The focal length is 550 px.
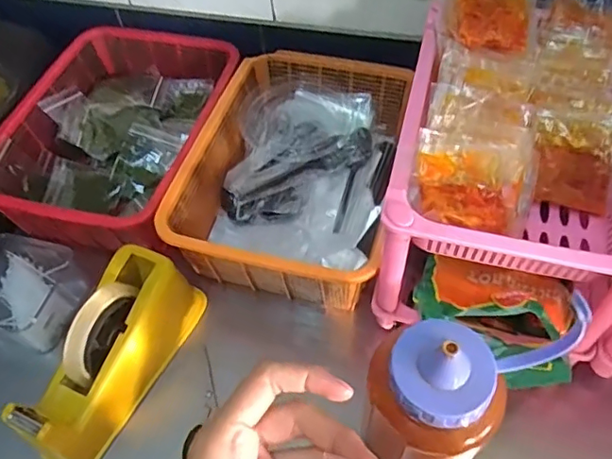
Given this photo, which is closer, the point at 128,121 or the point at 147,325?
the point at 147,325

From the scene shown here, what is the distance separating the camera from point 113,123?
0.695 meters

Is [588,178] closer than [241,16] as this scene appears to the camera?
Yes

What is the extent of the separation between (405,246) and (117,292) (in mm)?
255

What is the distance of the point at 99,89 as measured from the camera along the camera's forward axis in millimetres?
751

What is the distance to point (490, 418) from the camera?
314 mm

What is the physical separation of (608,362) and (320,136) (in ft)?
1.234

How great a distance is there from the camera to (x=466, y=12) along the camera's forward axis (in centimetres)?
50.4

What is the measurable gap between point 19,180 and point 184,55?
0.256 meters

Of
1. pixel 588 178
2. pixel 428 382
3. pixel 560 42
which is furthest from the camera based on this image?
pixel 560 42

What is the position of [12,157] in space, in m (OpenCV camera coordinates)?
(-0.334, -0.082, 0.622)

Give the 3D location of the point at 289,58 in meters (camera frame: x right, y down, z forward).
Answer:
(-0.021, -0.213, 0.677)

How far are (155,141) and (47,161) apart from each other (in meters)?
0.130

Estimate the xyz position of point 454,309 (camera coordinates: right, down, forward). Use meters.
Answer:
(0.118, 0.063, 0.433)

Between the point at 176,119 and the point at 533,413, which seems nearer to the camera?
the point at 533,413

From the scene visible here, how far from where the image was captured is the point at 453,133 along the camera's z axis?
1.460 ft

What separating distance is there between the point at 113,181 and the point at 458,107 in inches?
16.41

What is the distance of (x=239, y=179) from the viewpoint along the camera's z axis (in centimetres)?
59.5

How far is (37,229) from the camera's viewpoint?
2.073ft

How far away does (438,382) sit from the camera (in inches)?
11.90

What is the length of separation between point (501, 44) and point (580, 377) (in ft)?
1.101

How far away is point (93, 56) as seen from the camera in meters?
0.727

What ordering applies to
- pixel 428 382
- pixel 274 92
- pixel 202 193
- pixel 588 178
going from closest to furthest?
1. pixel 428 382
2. pixel 588 178
3. pixel 202 193
4. pixel 274 92
